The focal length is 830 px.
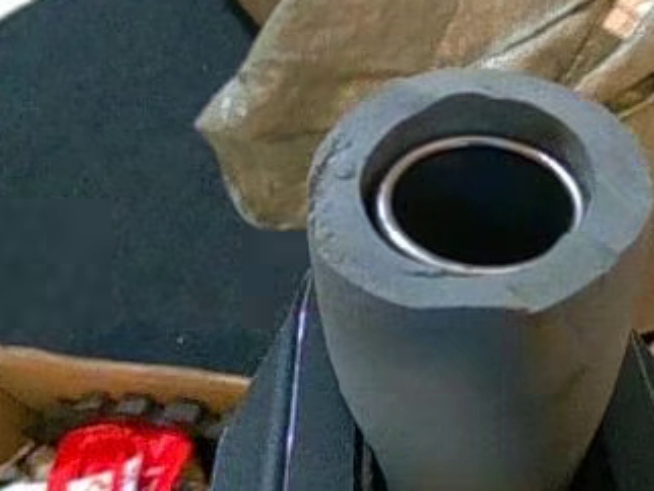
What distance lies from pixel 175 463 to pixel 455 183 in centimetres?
75.4

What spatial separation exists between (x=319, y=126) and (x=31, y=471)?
1.613ft

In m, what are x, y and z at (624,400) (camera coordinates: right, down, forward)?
(0.027, 0.014, 0.076)

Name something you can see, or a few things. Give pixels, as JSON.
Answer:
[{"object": "broom handle", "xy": [478, 268]}]

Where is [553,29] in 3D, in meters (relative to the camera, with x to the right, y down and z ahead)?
(0.171, -0.162, 0.595)

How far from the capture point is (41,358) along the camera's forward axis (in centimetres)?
83.1

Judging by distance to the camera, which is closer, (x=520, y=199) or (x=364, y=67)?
(x=520, y=199)

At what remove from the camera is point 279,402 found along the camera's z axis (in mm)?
74

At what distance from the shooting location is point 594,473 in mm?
72

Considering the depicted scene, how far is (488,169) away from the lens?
0.067 metres

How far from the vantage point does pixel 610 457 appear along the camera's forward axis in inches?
2.77

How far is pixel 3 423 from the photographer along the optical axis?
2.977 feet

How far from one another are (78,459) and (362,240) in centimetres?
82.6

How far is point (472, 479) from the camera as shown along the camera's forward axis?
0.069 meters

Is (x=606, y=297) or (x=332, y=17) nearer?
(x=606, y=297)

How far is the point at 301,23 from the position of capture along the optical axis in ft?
2.020

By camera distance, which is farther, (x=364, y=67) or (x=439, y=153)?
(x=364, y=67)
